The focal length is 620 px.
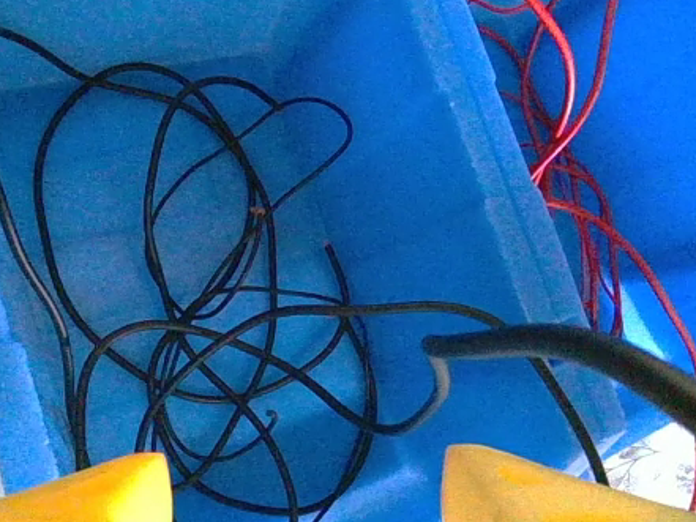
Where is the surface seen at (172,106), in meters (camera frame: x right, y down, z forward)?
(-0.067, -0.059, 0.228)

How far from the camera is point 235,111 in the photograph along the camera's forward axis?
27.6 cm

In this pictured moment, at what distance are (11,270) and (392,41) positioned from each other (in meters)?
0.136

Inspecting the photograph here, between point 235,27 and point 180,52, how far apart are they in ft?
0.087

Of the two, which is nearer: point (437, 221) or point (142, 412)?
point (437, 221)

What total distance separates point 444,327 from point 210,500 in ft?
0.377

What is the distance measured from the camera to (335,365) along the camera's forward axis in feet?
0.894

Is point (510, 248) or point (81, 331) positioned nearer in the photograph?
point (510, 248)

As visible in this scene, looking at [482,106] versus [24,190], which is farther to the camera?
[24,190]

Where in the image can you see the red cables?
[559, 144]

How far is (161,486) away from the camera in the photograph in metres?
0.087

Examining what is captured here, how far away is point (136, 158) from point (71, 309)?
0.069 m

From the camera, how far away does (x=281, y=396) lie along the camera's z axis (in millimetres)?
260

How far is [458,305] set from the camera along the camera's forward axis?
0.205 m

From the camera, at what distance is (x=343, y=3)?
221 millimetres

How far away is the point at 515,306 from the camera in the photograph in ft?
0.610

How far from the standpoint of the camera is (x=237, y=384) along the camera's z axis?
253 mm

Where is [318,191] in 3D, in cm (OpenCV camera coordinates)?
(-1.4, -3.1, 27.8)
